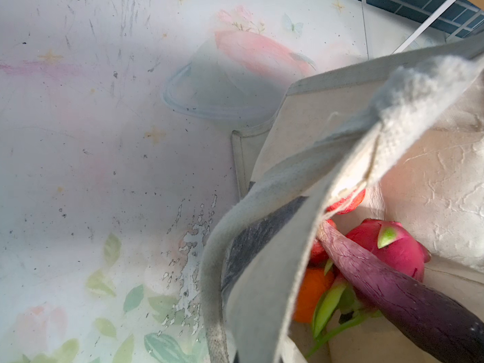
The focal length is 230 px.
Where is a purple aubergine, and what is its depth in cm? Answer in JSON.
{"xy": [433, 320], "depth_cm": 14.6}
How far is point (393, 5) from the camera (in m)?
0.566
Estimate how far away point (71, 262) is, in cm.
23.1
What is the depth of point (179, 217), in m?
0.277
